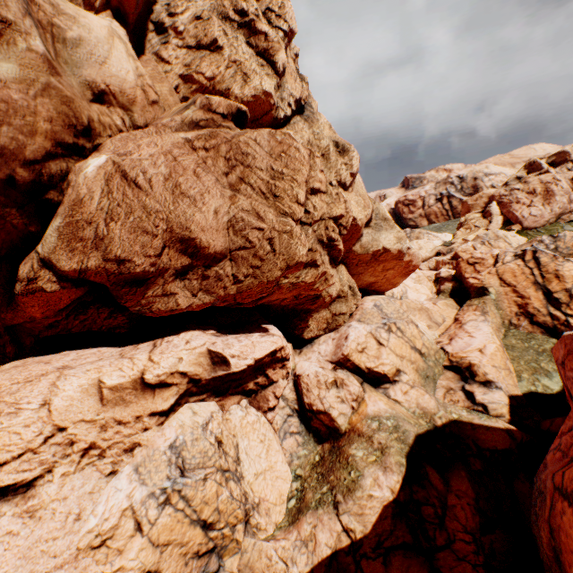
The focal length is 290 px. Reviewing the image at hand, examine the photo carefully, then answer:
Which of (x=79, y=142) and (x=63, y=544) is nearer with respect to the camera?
(x=63, y=544)

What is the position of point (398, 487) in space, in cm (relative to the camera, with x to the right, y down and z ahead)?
(490, 876, 1249)

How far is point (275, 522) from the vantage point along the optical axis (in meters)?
13.8

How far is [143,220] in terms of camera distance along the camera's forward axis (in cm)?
1054

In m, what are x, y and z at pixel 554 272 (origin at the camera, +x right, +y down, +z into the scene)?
(20.37, -1.05, 21.77)

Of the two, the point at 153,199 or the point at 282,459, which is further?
the point at 282,459

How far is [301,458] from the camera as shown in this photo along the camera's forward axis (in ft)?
53.6

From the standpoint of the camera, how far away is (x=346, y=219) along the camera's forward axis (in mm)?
16562

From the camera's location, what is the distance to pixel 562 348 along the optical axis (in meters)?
9.84

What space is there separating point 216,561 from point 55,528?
6636 millimetres

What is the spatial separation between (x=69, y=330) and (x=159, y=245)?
6.42 m

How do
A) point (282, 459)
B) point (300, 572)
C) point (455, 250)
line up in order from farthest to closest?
1. point (455, 250)
2. point (282, 459)
3. point (300, 572)

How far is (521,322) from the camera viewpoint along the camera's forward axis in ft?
73.0

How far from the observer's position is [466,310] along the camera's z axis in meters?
24.5

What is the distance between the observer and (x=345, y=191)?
1784 centimetres

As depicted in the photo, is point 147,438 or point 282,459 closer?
point 147,438

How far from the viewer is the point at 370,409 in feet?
51.4

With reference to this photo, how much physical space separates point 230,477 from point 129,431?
15.9 ft

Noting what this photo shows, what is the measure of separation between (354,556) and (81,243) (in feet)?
53.5

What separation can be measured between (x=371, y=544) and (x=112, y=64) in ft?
73.5

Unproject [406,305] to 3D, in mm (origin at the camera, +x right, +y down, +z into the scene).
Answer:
(9954, 1603, 23859)

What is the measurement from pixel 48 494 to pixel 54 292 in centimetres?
662

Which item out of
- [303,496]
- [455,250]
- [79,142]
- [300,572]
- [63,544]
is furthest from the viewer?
[455,250]
